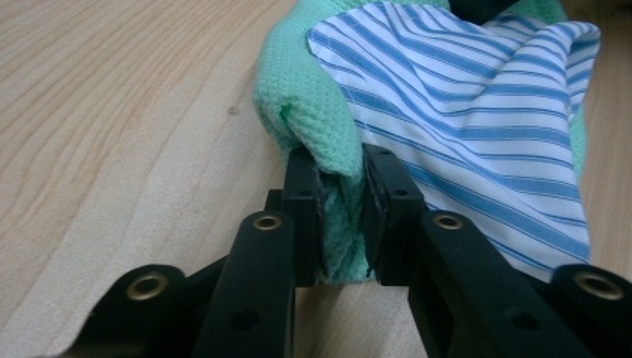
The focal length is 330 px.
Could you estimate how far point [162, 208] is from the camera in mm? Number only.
104
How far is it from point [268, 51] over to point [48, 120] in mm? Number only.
81
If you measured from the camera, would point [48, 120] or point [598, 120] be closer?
point [48, 120]
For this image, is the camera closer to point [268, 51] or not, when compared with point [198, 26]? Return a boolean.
true
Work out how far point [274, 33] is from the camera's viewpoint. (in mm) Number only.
110
